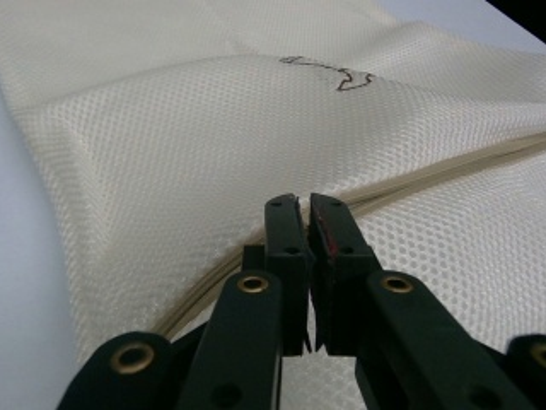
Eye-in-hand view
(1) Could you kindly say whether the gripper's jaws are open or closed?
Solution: Nearly closed, with a narrow gap
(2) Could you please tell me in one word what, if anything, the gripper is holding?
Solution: Nothing
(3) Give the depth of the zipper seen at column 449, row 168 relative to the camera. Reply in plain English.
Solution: It's 0.192m away.
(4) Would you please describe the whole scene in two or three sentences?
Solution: A white mesh fabric item is spread over a pale surface, with a beige zipper-like strip running diagonally across it and a small dark line design near the top. The black jaws of a gripper, with brass-colored rings at their joints, reach in from the bottom of the view.
